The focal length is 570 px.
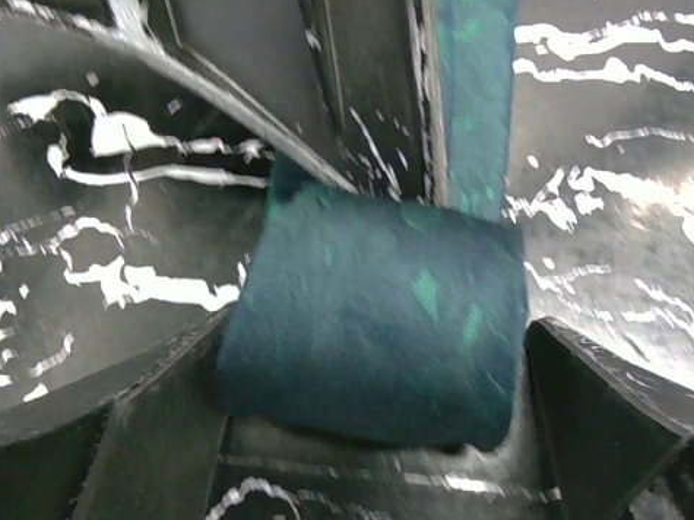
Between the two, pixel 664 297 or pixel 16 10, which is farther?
pixel 664 297

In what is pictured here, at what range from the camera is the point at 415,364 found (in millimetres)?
110

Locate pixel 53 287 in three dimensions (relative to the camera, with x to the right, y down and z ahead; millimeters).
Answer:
(-82, 8, 166)

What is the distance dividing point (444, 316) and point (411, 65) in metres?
0.049

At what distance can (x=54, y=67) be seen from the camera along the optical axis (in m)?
0.189

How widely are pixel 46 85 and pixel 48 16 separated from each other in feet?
0.269

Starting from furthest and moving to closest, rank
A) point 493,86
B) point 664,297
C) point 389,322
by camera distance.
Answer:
point 493,86
point 664,297
point 389,322

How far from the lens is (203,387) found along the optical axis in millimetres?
119

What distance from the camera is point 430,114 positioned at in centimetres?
11.2

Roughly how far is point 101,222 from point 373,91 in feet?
0.324

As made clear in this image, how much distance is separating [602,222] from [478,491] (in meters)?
0.082

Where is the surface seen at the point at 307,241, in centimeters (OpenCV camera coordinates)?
(-0.8, -0.4, 11.7)

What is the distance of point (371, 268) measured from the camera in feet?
0.372

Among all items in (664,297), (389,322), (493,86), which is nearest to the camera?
(389,322)

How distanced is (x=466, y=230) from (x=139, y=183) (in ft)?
0.341

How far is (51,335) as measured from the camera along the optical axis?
6.38 inches

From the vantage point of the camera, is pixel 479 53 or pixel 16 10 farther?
pixel 479 53

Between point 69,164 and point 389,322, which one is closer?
point 389,322

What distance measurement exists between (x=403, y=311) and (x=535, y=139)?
0.285ft

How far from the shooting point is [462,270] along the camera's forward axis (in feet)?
0.369

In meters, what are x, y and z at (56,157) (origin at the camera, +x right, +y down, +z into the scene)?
(-0.088, -0.031, 0.179)

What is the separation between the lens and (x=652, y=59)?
173 millimetres

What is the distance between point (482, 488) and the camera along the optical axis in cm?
14.0
